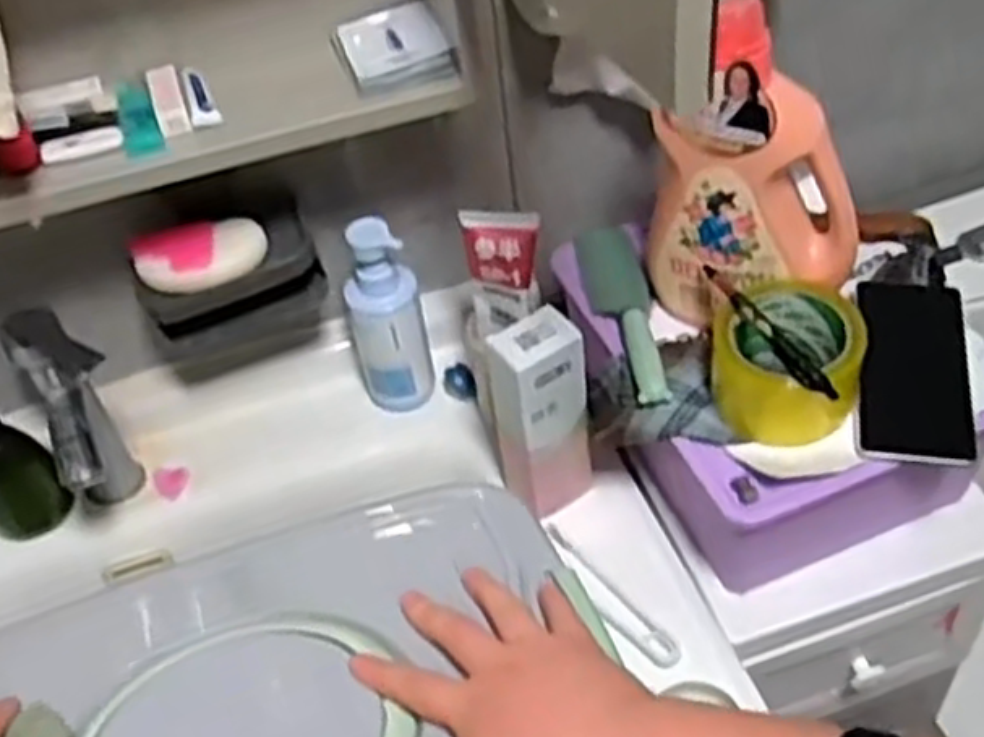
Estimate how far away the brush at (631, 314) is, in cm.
80.8
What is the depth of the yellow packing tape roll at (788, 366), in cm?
73.1
